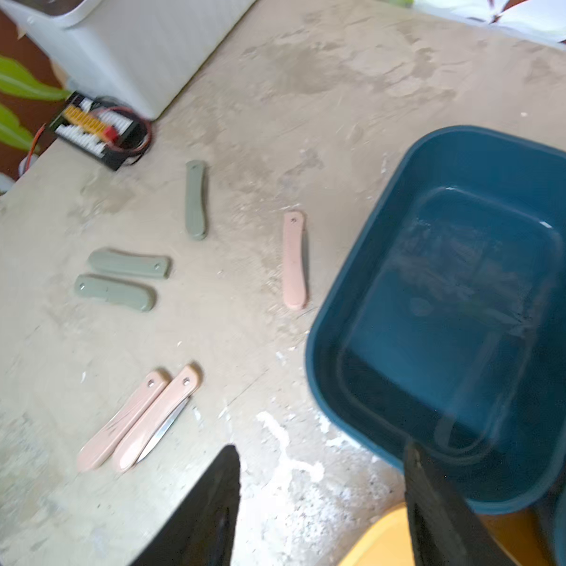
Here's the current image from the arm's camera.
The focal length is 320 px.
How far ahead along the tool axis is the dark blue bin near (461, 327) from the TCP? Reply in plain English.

Looks like 0.165 m.

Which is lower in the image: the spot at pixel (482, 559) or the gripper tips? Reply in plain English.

The spot at pixel (482, 559) is lower in the image.

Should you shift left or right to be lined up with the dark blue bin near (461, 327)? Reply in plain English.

Right!

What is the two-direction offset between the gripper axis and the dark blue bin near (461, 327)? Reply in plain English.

The in-plane displacement from the gripper axis to the dark blue bin near (461, 327) amounts to 0.119 m right and 0.065 m down.

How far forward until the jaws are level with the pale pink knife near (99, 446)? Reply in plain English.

The pale pink knife near (99, 446) is 0.130 m ahead.

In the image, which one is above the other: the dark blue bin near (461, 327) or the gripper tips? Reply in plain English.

The dark blue bin near (461, 327) appears above the gripper tips in the image.

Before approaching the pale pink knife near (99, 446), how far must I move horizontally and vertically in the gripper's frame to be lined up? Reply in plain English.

The alignment correction needed for the pale pink knife near (99, 446) in the gripper frame is 0.199 m left and 0.164 m down.

